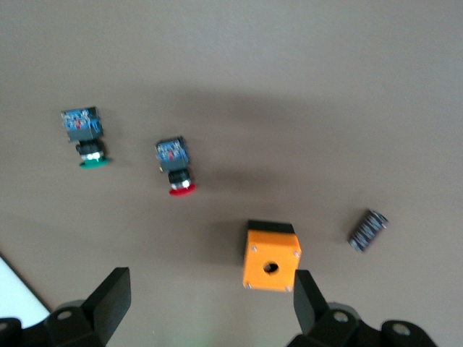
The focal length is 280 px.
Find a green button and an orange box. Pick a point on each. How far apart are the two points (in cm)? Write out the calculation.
Green button: at (85, 137), depth: about 35.7 cm
Orange box: at (272, 256), depth: about 38.9 cm
Difference across the image: about 29.2 cm
Depth difference = 38.9 - 35.7 = 3.2 cm
Straight-line distance = sqrt(difference across the image^2 + depth difference^2) = sqrt(29.2^2 + 3.2^2) = 29.4 cm
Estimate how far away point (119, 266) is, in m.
0.477
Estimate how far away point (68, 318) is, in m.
0.105
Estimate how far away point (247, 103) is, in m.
0.367
